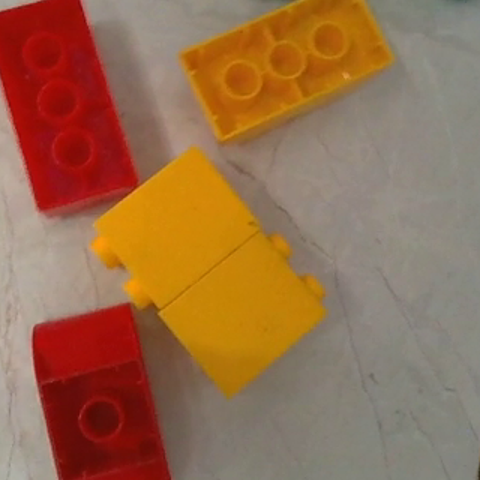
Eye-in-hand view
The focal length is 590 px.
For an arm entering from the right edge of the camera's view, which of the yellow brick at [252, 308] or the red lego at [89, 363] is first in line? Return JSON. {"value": "the yellow brick"}
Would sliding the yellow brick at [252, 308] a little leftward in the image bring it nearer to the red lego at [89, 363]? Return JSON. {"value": "yes"}
